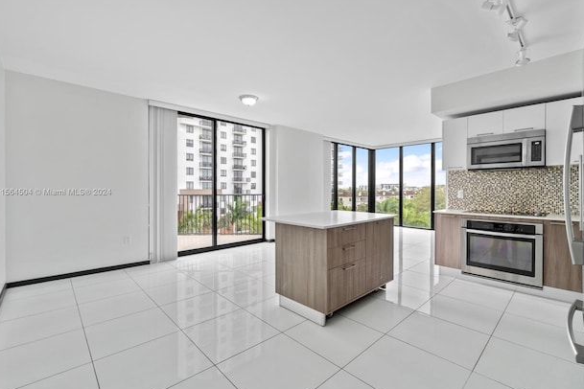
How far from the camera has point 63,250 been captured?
360 centimetres

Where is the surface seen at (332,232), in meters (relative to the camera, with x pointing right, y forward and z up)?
(0.36, 2.45, -0.33)

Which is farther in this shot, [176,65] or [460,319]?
[176,65]

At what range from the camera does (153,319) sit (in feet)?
8.30

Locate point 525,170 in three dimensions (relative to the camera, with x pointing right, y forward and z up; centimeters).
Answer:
(303, 356, 32)

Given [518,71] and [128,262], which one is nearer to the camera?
[518,71]

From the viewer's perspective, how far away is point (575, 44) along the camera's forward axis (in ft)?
8.49

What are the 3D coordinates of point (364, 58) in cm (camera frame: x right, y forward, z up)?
(77, 290, 143)

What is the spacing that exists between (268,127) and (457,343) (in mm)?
4962

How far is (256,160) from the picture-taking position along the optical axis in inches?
239

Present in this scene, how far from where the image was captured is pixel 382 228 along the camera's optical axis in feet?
10.2

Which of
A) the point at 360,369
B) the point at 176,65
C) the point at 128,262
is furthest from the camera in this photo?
the point at 128,262

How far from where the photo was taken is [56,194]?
11.6 ft

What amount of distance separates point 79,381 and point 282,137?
5125mm

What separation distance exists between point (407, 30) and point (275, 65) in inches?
54.1

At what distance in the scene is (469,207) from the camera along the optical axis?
4.02 metres

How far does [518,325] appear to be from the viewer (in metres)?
2.40

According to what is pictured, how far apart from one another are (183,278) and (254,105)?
2.83 m

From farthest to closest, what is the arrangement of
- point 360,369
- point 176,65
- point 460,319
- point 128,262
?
point 128,262 > point 176,65 > point 460,319 > point 360,369

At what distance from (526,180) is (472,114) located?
1106mm

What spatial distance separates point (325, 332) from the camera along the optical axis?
230 cm

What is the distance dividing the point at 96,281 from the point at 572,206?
19.2ft

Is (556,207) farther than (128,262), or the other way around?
(128,262)
